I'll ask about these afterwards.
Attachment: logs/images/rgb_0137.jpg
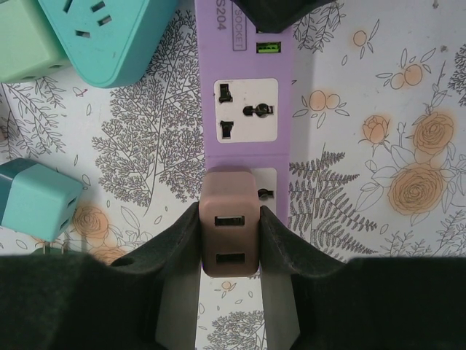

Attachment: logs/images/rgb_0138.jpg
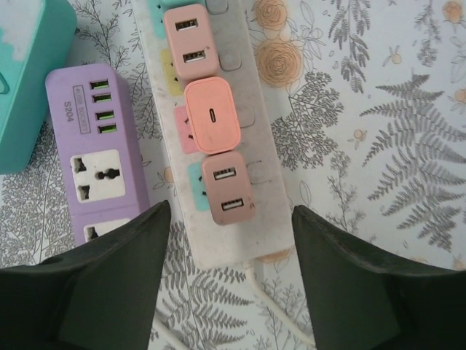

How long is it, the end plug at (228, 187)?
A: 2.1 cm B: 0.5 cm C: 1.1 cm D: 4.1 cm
D
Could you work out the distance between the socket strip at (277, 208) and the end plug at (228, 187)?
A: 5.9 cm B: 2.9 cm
A
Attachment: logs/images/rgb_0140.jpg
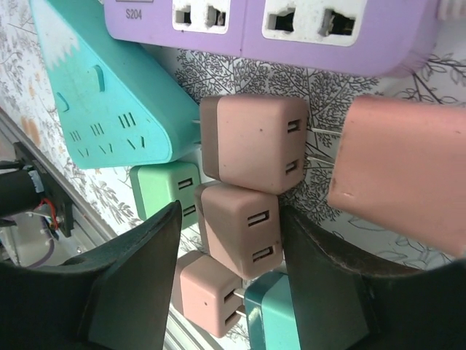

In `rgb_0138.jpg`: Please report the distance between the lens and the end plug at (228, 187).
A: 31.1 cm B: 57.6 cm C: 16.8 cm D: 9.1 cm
C
